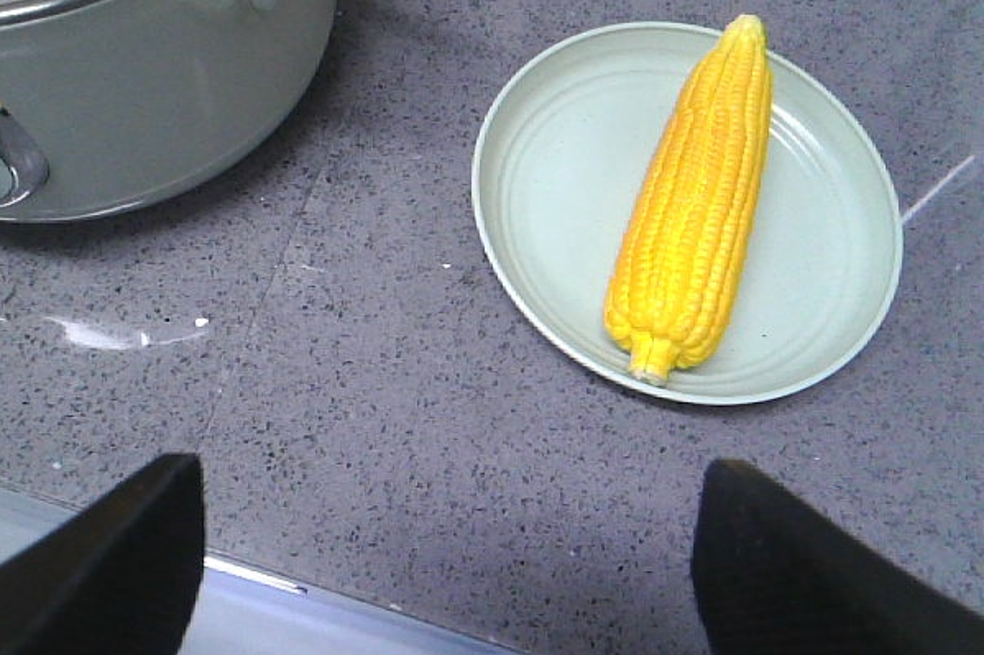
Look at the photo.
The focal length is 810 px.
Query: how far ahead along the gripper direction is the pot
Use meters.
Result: The pot: 0.186 m.
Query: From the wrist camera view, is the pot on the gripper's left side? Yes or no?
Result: yes
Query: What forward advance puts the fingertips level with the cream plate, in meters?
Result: 0.302 m.
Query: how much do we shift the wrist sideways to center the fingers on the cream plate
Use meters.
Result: 0.060 m to the right to line up with the cream plate.
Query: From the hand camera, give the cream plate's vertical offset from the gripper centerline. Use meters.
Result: Looks like 0.012 m up.
